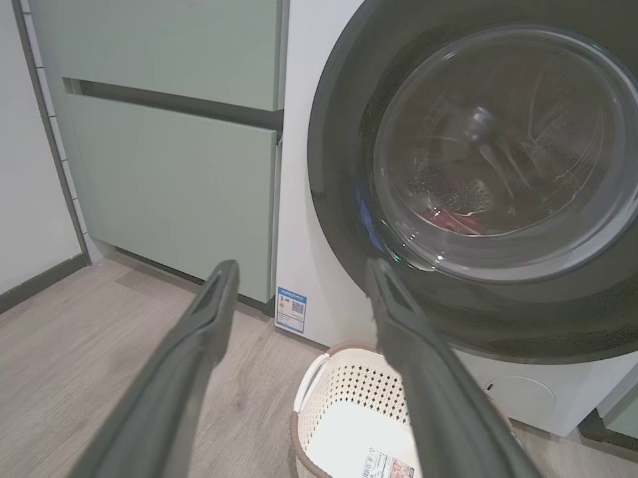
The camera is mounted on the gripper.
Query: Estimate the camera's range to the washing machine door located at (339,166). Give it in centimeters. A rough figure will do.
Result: I'd say 48 centimeters.
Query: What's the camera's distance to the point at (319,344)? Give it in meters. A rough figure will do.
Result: The point at (319,344) sits about 0.73 meters away.
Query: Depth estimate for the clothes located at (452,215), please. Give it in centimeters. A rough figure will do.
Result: 51 centimeters, roughly.
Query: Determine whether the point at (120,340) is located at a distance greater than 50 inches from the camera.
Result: no
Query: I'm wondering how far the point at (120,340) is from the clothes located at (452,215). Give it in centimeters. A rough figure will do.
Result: I get 75 centimeters.
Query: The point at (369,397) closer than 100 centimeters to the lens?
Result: yes
